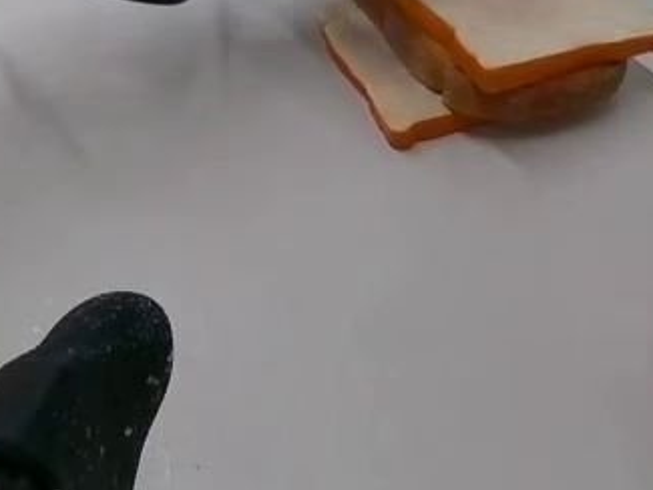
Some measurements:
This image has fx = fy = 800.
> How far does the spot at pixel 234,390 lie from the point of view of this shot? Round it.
It's 28 cm away.
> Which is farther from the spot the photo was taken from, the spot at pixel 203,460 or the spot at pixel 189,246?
My answer is the spot at pixel 189,246.
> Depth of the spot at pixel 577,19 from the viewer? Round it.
39 cm.
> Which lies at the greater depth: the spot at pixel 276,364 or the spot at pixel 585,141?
The farther one is the spot at pixel 585,141.
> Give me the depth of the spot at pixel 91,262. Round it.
Roughly 33 cm from the viewpoint.
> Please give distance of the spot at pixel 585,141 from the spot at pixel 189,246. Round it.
My estimate is 20 cm.
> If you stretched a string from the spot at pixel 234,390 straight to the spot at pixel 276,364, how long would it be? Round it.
It's about 2 cm.
